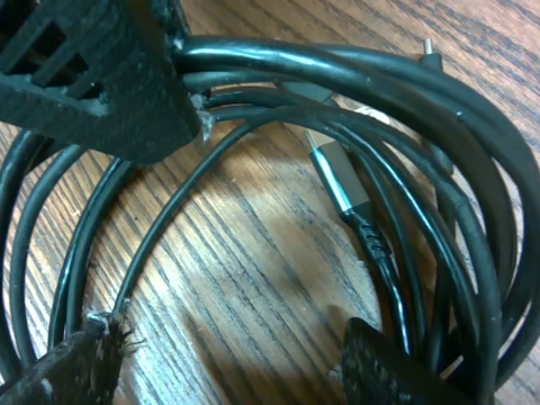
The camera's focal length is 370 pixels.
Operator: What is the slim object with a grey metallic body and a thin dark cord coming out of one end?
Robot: A cable connector
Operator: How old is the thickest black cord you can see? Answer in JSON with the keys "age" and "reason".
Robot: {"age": null, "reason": "I can't tell the cord's age from a photo"}
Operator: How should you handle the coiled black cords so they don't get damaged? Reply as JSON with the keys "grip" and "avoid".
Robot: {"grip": "hold the whole bundle of loops gently but securely", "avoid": "sharp bends, and yanking on a single strand or a connector"}
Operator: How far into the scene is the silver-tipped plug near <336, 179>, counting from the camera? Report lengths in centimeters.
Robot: 11.0 centimetres
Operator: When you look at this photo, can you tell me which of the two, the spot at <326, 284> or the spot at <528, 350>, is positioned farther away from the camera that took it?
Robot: the spot at <326, 284>
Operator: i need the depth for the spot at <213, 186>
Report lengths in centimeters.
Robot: 12.1 centimetres
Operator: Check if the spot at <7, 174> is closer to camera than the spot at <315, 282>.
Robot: yes
